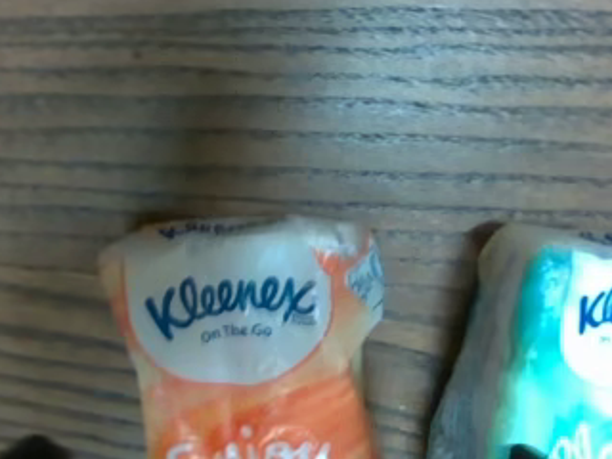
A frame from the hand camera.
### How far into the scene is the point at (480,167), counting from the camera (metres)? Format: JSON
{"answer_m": 0.140}

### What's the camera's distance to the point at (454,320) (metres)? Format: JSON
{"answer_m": 0.145}

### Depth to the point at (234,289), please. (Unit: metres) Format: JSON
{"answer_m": 0.111}

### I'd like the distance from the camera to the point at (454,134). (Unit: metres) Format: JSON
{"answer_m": 0.139}

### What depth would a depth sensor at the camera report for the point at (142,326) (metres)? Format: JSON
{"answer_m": 0.113}

